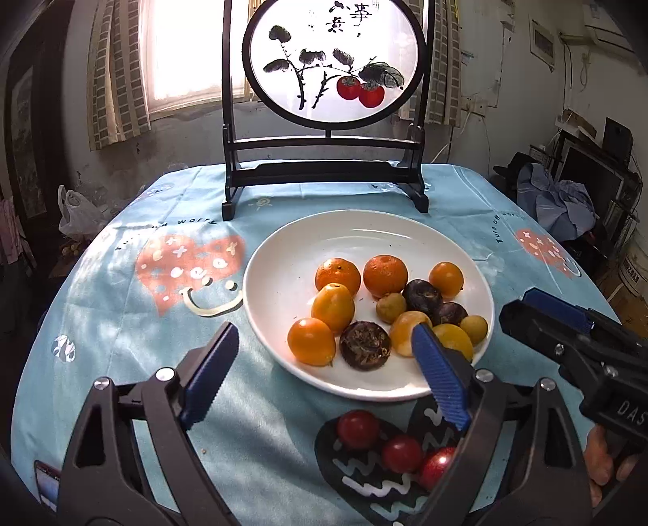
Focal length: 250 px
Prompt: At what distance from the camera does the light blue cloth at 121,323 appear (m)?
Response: 0.199 m.

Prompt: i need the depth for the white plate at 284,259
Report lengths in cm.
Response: 28.1 cm.

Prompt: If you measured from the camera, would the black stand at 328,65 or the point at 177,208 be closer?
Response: The black stand at 328,65.

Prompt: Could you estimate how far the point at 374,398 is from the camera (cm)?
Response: 14.3 cm.

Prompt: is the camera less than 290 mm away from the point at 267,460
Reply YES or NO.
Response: YES.

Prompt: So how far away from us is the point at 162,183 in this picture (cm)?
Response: 49.5 cm.

